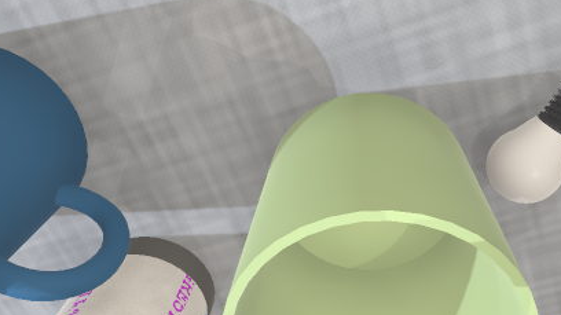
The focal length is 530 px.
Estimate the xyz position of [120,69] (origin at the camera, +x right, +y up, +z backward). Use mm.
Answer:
(-66, 36, -229)

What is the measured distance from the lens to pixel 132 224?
0.260 metres

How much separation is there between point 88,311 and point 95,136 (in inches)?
2.94

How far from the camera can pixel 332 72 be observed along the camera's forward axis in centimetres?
21.8

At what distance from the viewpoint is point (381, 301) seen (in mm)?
228

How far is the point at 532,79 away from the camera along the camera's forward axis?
20.8 cm

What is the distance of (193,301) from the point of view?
243mm

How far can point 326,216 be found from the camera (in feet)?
0.437

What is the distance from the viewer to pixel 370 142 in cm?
17.0

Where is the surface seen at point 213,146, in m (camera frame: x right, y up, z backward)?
(-0.029, 0.005, -0.238)

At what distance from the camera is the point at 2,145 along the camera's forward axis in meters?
0.193
